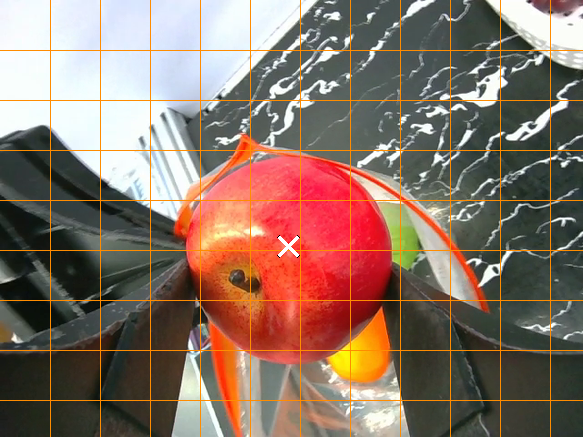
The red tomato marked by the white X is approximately 6.9 centimeters in width.
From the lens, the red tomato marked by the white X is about 10.5 centimeters away.
